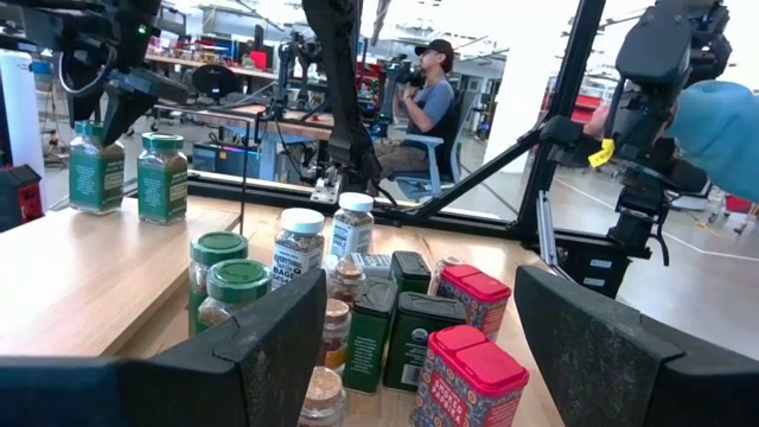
After a vertical cut through the gripper's center, which piece, right or left, should I keep to hold on to the green jar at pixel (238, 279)?
A: left
B: right
Answer: A
Which direction in the picture, right or left, would the green jar travel if it were pushed directly away from the gripper?
A: right
B: left
Answer: B
